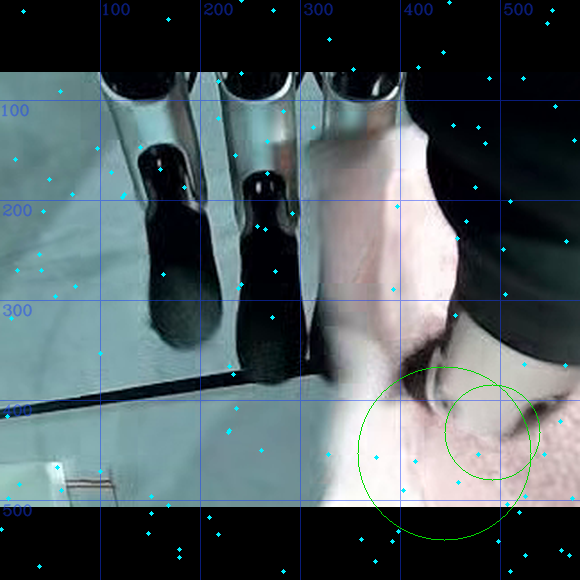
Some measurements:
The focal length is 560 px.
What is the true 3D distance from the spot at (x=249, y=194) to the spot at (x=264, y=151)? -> 12 mm
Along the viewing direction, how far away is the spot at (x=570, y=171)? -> 57 mm
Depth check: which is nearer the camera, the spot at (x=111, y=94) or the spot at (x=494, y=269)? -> the spot at (x=494, y=269)
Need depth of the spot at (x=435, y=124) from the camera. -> 69 mm
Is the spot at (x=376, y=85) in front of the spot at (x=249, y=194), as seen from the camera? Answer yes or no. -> yes
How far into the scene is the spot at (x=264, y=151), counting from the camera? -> 142 mm
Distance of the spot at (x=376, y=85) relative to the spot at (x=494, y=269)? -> 61 mm
